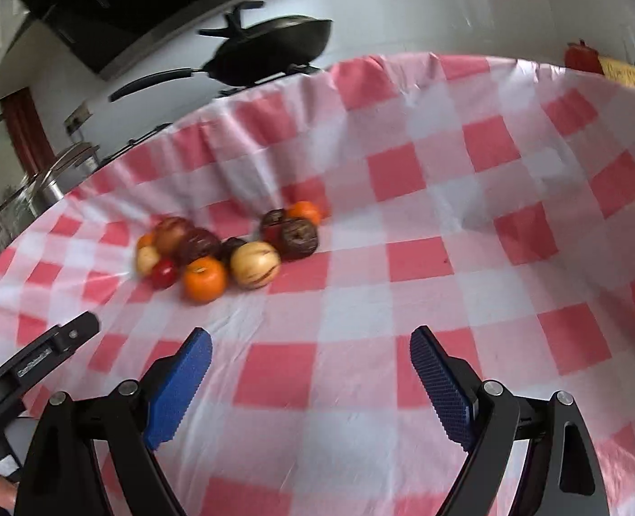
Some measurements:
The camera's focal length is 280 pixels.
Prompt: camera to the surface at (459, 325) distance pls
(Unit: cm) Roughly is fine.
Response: Somewhere near 17 centimetres.

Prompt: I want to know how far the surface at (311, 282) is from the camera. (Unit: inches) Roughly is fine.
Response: Looks like 10 inches.

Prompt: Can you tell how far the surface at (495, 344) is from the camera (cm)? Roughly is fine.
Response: I'd say 15 centimetres.

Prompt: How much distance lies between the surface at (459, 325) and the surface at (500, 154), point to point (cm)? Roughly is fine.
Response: approx 18 centimetres

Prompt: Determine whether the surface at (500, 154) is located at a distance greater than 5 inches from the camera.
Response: yes

